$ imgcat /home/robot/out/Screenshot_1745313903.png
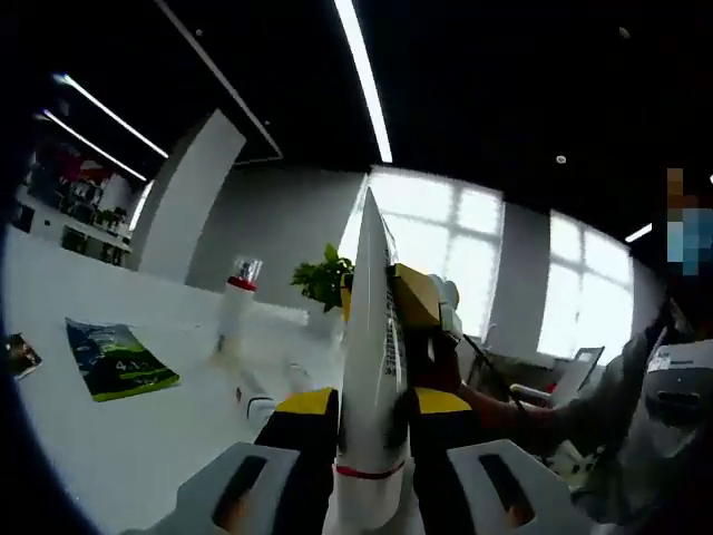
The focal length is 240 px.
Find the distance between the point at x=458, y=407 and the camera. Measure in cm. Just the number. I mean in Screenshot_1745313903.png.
8

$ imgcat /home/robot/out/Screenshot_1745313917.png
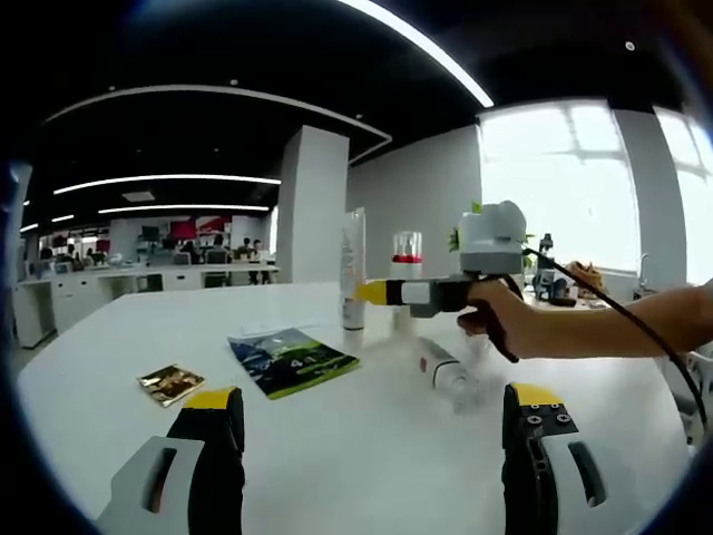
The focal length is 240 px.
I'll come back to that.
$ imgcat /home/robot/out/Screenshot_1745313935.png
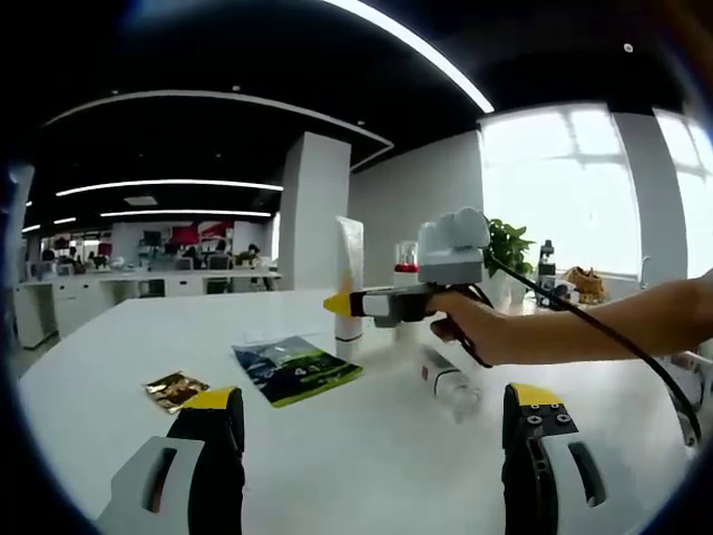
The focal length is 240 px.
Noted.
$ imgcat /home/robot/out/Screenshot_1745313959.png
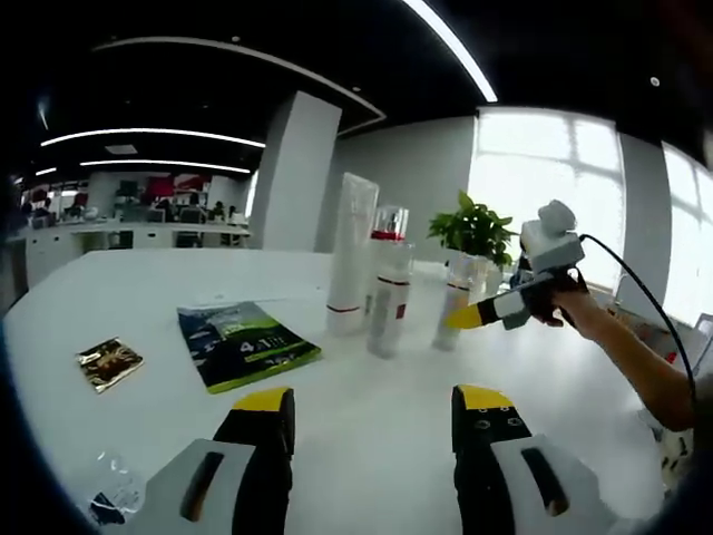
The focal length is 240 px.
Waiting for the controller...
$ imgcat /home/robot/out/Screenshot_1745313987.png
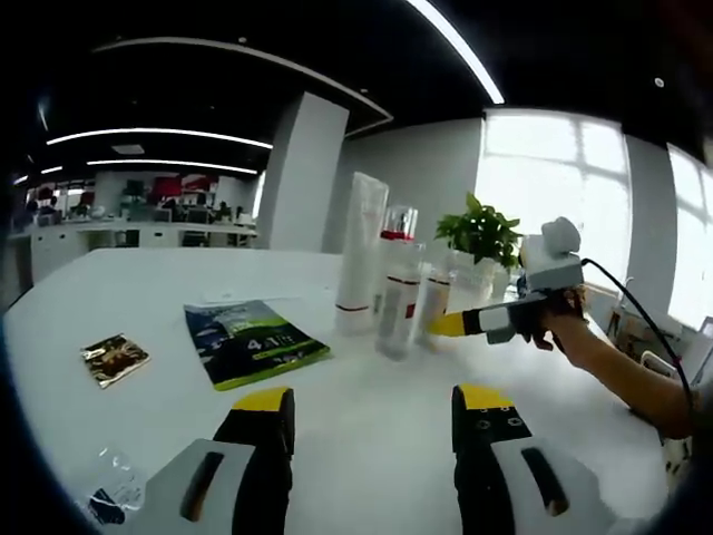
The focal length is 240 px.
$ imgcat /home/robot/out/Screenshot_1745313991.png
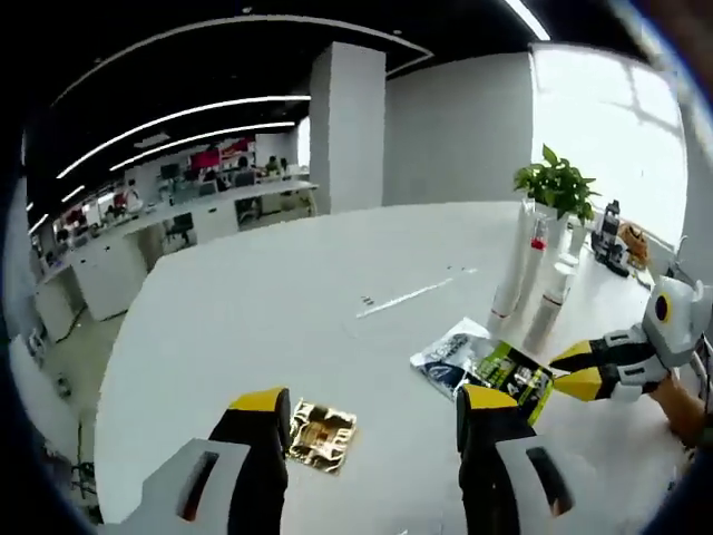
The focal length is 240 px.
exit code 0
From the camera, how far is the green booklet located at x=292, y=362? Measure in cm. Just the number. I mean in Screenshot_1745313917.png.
26

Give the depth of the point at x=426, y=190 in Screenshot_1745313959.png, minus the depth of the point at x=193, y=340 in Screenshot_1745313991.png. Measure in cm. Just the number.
211

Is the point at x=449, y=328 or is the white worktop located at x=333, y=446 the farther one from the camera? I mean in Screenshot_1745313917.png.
point at x=449, y=328

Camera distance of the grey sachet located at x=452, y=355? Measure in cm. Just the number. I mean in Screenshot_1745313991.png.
26

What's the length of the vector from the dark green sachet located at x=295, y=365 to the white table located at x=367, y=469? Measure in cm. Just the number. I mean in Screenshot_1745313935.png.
18

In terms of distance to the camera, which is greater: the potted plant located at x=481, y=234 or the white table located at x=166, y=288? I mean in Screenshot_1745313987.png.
potted plant

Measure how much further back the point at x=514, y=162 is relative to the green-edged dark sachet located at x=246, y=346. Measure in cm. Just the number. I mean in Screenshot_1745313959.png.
161

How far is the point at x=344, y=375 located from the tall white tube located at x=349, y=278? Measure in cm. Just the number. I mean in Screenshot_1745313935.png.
11

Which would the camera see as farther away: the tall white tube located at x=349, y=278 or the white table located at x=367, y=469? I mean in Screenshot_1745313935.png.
tall white tube

